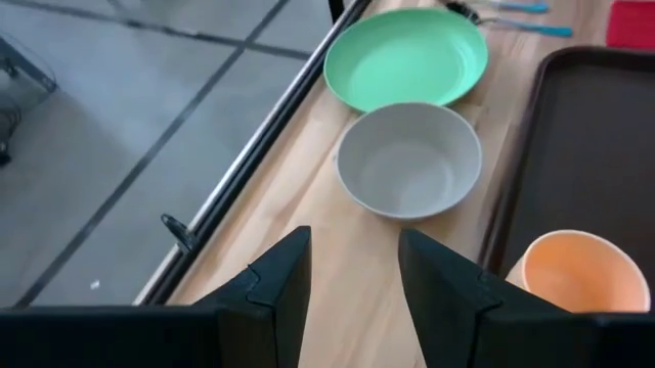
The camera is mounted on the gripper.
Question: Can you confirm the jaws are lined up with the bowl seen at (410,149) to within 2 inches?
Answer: No

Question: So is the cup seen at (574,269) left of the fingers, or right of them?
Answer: Right

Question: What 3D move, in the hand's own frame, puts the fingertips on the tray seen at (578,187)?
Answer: Right by 11.4 inches; down by 3.2 inches; forward by 10.9 inches

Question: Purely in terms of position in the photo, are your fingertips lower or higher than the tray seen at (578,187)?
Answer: Lower

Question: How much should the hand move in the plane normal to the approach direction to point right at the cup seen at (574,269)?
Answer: Right by 8.9 inches; down by 5.0 inches

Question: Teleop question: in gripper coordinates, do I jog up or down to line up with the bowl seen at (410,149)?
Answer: Down

